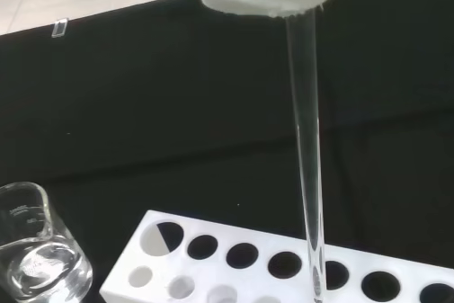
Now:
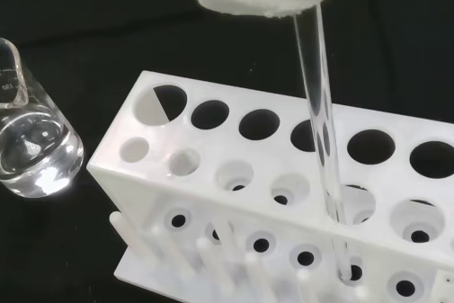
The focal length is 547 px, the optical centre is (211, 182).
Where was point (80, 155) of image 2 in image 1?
[89, 277]
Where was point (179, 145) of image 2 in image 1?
[177, 272]
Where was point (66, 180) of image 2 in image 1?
[76, 300]
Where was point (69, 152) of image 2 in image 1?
[80, 275]
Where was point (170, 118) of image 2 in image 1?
[170, 249]
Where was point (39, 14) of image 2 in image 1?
[56, 156]
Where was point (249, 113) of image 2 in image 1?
[234, 246]
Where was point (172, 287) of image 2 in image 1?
out of view
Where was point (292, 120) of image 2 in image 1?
[269, 252]
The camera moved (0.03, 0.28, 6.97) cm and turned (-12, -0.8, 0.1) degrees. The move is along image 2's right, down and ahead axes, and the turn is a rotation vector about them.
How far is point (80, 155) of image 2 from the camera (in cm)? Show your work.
Same point in image 1: (89, 277)
Lens distortion: small
Without the rotation = (89, 277) rotated by (12, 0.8, -0.1) degrees = (99, 162)
Shift in x = 99 − 80 = 19 px
Pixels from centre = 99 − 211 = -112 px
Depth = (focal length × move right − pixels from centre × move ahead) ÷ shift = (547 × 0.03 − (-112) × 6.97) ÷ 19 = (16.41 − (-780.64)) ÷ 19 = 797.05 ÷ 19 = 41.9 cm
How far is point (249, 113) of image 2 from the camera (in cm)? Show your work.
Same point in image 1: (234, 246)
Lens distortion: small
Without the rotation = (234, 246) rotated by (12, 0.8, -0.1) degrees = (242, 131)
Shift in y = 131 − 113 = 18 px
Pixels from centre = 131 − 182 = -51 px
Depth = (focal length × move down − pixels from centre × move ahead) ÷ shift = (547 × 0.28 − (-51) × 6.97) ÷ 18 = (153.16 − (-355.47)) ÷ 18 = 508.63 ÷ 18 = 28.3 cm
